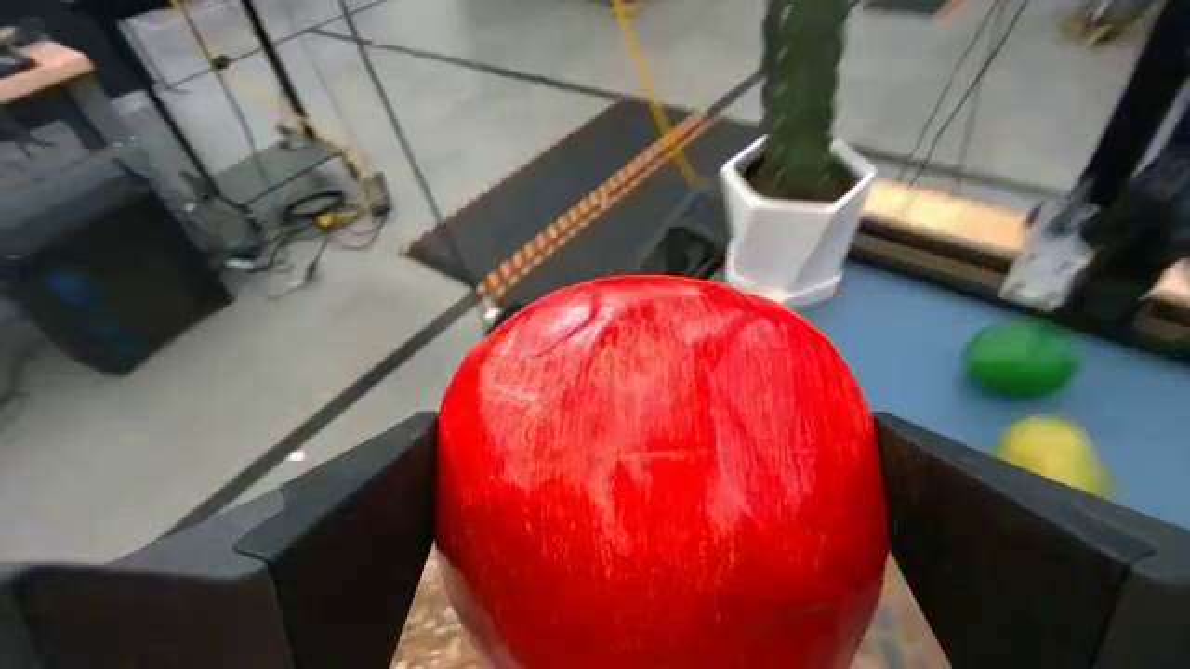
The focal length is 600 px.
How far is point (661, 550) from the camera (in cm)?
7.7
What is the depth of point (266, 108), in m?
3.40
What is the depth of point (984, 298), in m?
0.63
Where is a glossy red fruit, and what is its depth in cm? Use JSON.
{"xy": [662, 539], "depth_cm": 7.8}
